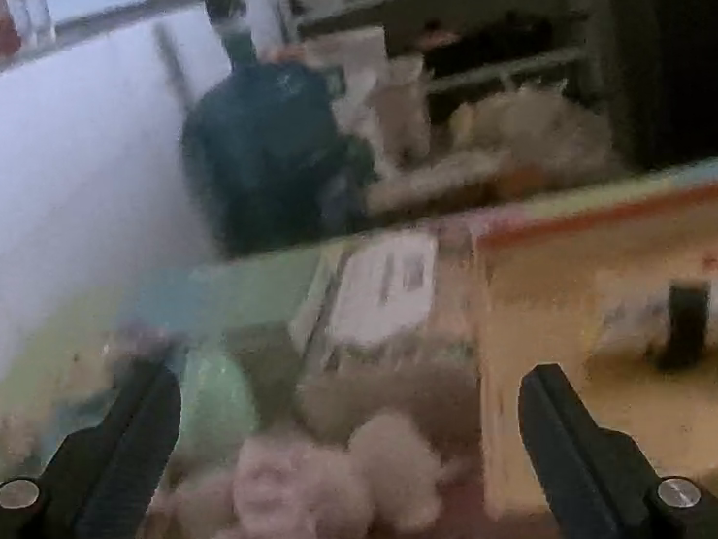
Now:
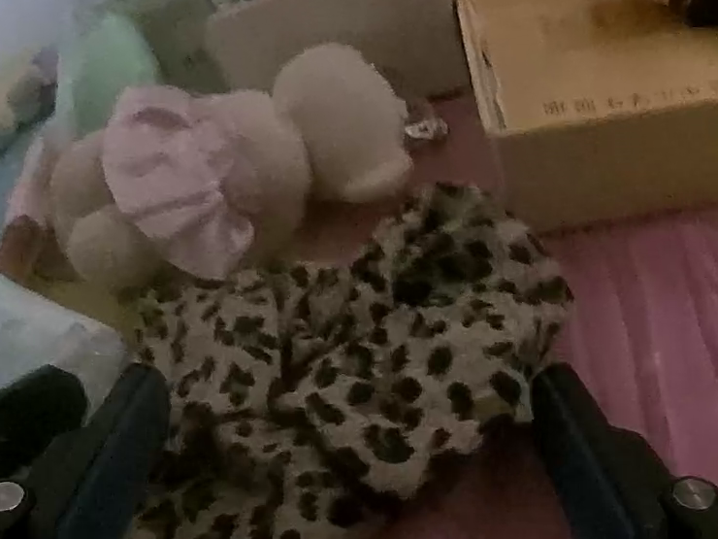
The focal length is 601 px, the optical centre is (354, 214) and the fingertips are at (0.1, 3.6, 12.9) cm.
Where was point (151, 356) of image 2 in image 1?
out of view
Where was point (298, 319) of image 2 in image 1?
out of view
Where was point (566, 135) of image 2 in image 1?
[536, 516]
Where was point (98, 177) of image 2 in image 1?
[230, 507]
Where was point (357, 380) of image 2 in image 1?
out of view
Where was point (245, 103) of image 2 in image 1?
[330, 460]
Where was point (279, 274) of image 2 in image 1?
out of view
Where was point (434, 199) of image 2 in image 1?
out of view
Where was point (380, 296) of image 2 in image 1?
out of view
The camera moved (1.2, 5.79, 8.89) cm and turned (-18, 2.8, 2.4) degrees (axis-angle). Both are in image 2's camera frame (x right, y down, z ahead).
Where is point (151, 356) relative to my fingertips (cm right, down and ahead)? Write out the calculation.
Match in image 1: out of view, so can't triangulate
Depth ≈ 14.1 cm
Right of the camera ≈ -5.1 cm
Down from the camera ≈ 3.6 cm
Offset = (right, down, depth) - fingertips = (-5.1, 3.6, 14.1) - (0.1, 3.6, 12.9) = (-5.2, 0.0, 1.2) cm
Would closing now pinch that exact spot? no
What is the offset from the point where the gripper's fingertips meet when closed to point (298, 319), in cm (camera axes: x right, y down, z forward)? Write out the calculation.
Match in image 1: out of view, so can't triangulate
Depth ≈ 12.8 cm
Right of the camera = (x - centre x) * depth / focal length = (298 - 354) * 12.8 / 601 = -1.2 cm
Down from the camera = (y - centre y) * depth / focal length = (319 - 214) * 12.8 / 601 = 2.2 cm
Offset = (right, down, depth) - fingertips = (-1.2, 2.2, 12.8) - (0.1, 3.6, 12.9) = (-1.3, -1.4, -0.1) cm
Would closing now pinch that exact spot? maybe
